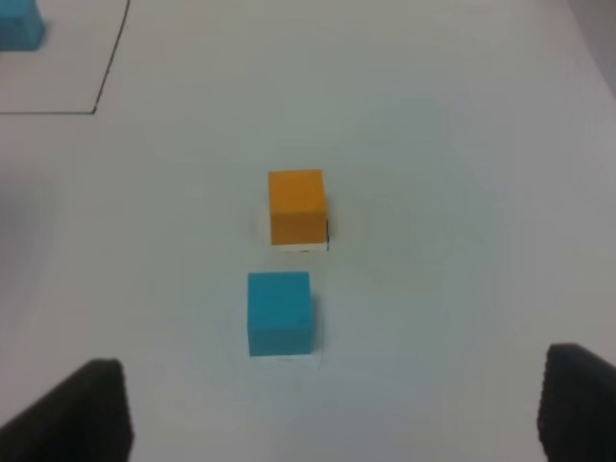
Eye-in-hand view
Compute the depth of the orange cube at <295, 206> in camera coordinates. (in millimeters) 413
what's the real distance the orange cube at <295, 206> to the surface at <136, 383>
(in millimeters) 156
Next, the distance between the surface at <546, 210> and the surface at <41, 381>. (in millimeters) 390
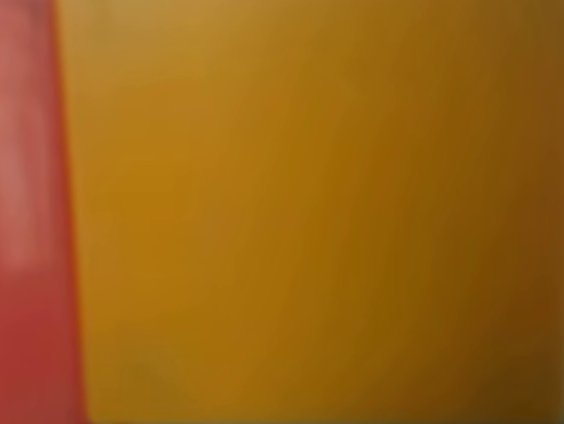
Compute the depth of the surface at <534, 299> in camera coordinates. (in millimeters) 82
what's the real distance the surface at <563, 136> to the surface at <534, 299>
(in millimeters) 13
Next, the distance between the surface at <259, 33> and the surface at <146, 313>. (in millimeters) 24
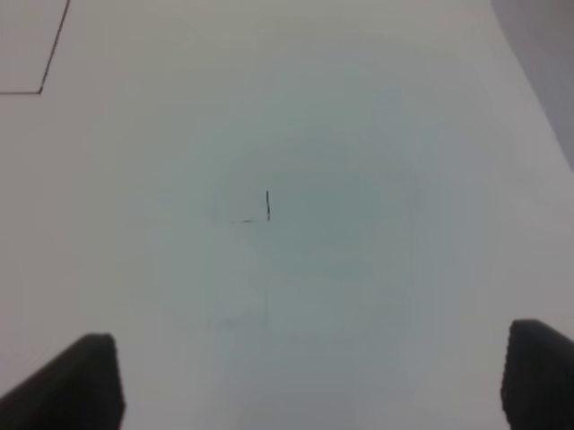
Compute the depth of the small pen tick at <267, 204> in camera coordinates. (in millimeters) 450
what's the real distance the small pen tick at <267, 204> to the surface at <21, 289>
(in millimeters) 191
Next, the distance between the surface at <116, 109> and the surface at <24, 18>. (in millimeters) 174
